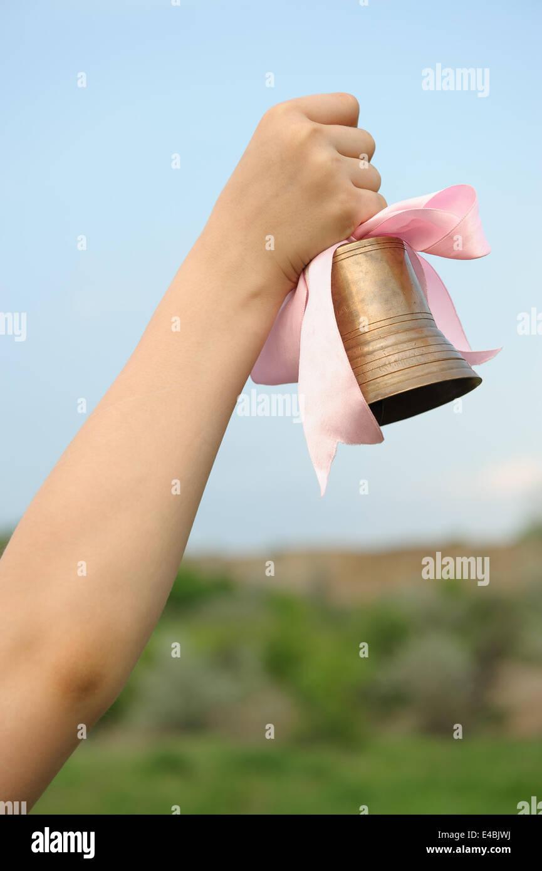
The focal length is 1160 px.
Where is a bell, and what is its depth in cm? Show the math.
Position in the image: (394, 332)
Endpoints: (352, 243), (427, 410)
Span in pixels = sqrt((427 - 352)**2 + (410 - 243)**2) = 183 px
Actual span ~ 8.8 cm
Distance from the camera = focal length * actual span / span in pixels = 1160 * 8.8 / 183 = 55.8 cm
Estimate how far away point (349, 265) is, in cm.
55.1
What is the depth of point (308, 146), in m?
0.52
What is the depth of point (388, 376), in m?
0.54
